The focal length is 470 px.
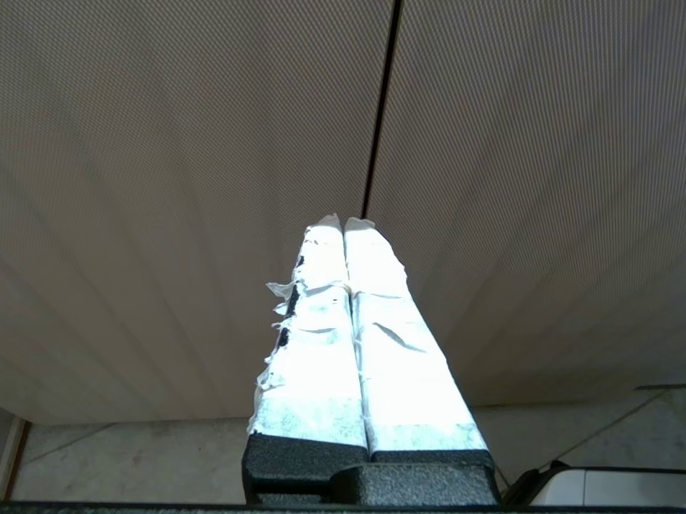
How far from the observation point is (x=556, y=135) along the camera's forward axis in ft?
0.792

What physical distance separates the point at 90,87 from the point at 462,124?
0.168 meters

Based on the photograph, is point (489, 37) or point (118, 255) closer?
point (489, 37)

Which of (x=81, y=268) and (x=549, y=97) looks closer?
(x=549, y=97)

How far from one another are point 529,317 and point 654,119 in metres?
0.230

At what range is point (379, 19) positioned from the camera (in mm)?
179

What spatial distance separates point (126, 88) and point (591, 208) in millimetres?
269

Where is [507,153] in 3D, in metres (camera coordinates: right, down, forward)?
(0.084, -0.053, 0.248)

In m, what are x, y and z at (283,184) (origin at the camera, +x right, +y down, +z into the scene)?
(-0.033, -0.039, 0.252)

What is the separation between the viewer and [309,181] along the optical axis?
9.92 inches

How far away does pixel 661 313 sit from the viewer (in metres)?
0.455

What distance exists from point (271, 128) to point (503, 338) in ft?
1.146

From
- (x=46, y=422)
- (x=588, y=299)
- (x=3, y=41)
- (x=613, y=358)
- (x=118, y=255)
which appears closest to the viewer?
(x=3, y=41)

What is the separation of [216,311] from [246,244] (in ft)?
0.329

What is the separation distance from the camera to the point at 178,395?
55.4 centimetres

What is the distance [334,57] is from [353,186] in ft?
0.263

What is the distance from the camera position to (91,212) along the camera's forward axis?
25.9 cm

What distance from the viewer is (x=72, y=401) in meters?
0.552

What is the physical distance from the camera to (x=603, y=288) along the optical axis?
39.8 cm

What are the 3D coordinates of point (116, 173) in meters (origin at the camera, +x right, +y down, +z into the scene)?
(-0.118, -0.044, 0.235)

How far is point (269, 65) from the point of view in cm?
19.1

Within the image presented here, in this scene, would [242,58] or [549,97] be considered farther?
[549,97]

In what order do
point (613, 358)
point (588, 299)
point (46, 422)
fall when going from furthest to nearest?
point (46, 422)
point (613, 358)
point (588, 299)
